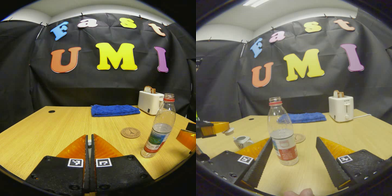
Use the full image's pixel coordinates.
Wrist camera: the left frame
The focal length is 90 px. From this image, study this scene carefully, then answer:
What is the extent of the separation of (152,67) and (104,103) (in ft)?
1.894

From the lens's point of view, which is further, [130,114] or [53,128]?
[130,114]

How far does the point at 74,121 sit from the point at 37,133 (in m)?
0.213

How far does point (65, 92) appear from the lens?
71.8 centimetres

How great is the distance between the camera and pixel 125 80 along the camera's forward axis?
0.668 metres

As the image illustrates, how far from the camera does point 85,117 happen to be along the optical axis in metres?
0.514

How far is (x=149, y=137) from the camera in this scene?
177 millimetres

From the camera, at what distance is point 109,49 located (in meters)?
0.640

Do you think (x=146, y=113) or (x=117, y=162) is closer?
(x=117, y=162)

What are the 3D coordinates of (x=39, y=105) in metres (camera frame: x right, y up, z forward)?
(-0.613, -0.084, 0.757)

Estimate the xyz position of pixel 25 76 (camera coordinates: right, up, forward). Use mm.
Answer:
(-731, 263, 628)

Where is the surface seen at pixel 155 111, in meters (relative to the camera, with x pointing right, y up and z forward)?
(0.377, -0.099, 0.471)

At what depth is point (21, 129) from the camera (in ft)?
0.908

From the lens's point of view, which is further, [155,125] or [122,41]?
[122,41]

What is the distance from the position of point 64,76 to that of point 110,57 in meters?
0.434

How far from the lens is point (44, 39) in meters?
0.646

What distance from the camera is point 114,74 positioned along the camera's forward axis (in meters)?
0.672

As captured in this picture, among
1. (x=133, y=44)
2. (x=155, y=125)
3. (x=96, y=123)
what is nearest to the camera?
(x=155, y=125)

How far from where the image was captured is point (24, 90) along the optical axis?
2.086ft

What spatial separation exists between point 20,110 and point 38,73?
46.6 cm

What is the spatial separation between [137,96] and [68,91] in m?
0.590

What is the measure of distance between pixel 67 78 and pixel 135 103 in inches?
25.23

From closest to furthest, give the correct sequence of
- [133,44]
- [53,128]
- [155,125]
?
[155,125]
[53,128]
[133,44]
